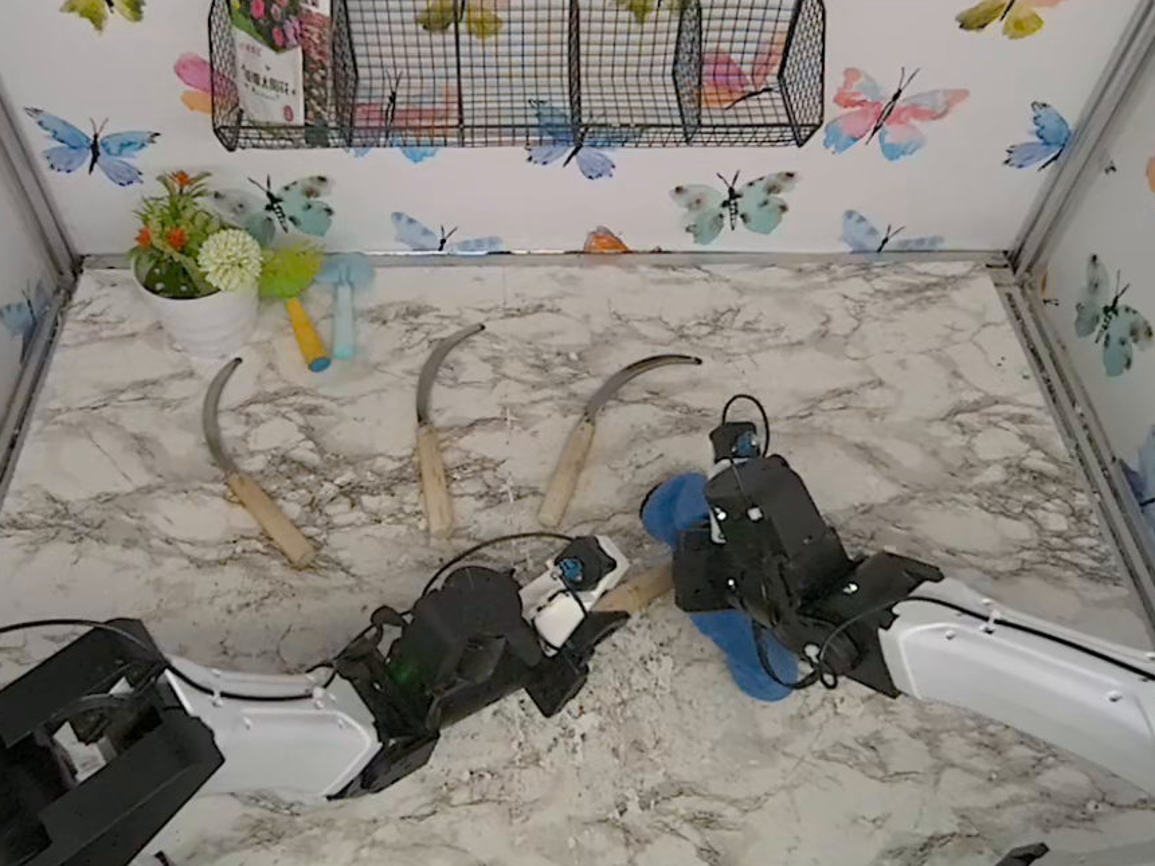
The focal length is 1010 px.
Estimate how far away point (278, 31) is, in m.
0.908
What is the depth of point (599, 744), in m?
0.869
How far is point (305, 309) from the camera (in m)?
1.179
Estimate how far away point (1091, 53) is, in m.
1.037
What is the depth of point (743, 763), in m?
0.857
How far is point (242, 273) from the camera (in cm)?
102.2
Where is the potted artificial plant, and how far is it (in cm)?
(196, 270), 102.5 cm
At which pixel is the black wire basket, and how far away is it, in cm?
(717, 28), 98.6 cm
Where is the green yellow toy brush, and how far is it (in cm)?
(289, 275), 119.7 cm
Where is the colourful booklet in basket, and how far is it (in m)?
(278, 0), 0.891 m
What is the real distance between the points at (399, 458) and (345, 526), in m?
0.094
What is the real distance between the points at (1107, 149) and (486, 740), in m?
0.907
